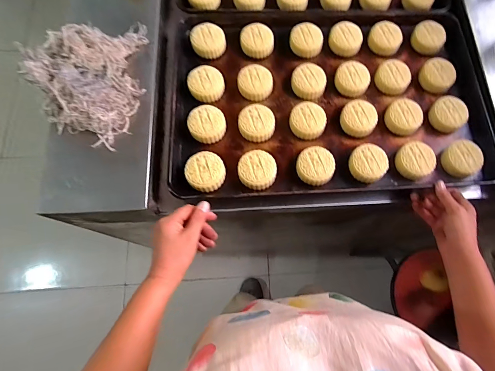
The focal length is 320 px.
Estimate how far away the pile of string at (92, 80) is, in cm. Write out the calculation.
Endpoints: (18, 45), (145, 45)
True size ~ 22.6 cm
Size in the image = 145 - 18 = 127 px
Distance = focal length * true size / size in the image = 320 * 22.6 / 127 = 56.9 cm
